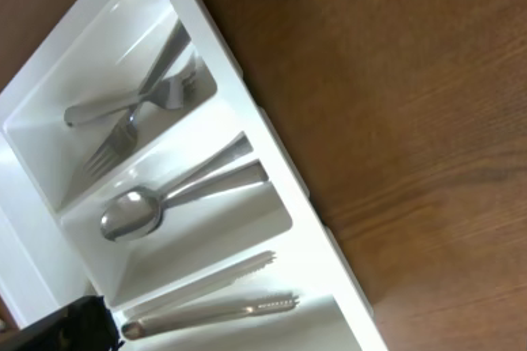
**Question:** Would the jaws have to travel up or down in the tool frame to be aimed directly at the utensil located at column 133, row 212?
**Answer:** Move down.

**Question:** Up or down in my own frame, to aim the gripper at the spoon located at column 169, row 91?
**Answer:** Go down.

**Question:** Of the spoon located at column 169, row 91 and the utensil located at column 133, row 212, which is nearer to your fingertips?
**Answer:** The spoon, it's closer.

